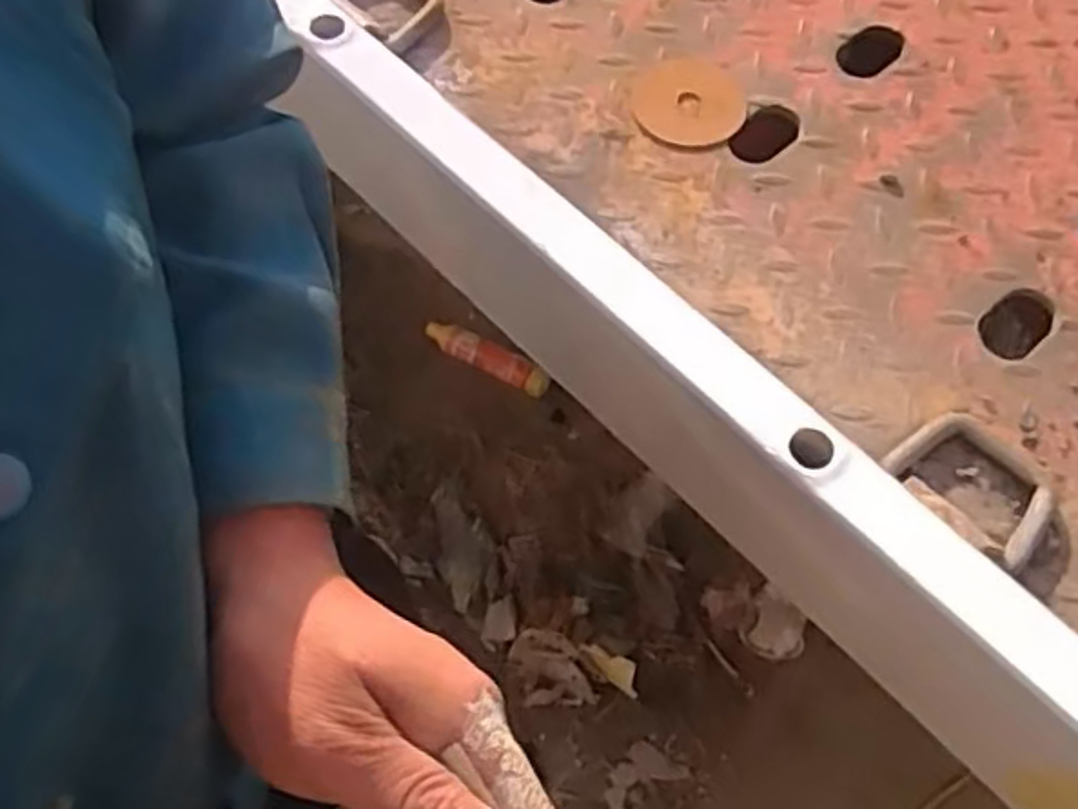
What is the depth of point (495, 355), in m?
1.750
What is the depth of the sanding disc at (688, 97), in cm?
68.7
